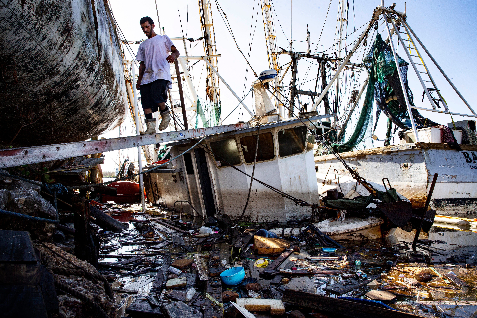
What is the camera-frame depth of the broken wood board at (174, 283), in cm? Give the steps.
Opposite edges: (165, 284), (186, 281)
Real span across the line of sight ≈ 30.5 cm
Apparent span = √((186 − 165)² + (284 − 281)²) = 21 px
Focal length ≈ 260 px
Depth = focal length × real span ÷ apparent span = 260 × 30.5 ÷ 21 = 377.6 cm
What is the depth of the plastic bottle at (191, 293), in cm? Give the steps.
Opposite edges: (194, 287), (185, 300)
Real span across the line of sight ≈ 21.1 cm
Apparent span = √((194 − 185)² + (300 − 287)²) = 16 px
Depth = focal length × real span ÷ apparent span = 260 × 21.1 ÷ 16 = 342.9 cm
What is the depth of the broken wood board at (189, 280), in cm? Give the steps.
Opposite edges: (177, 277), (196, 277)
Real span across the line of sight ≈ 29.4 cm
Apparent span = 196 − 177 = 19 px
Depth = focal length × real span ÷ apparent span = 260 × 29.4 ÷ 19 = 402.3 cm
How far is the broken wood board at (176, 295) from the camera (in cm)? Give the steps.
Opposite edges: (166, 295), (185, 299)
Real span across the line of sight ≈ 25.8 cm
Apparent span = √((185 − 166)² + (299 − 295)²) = 19 px
Depth = focal length × real span ÷ apparent span = 260 × 25.8 ÷ 19 = 353.1 cm
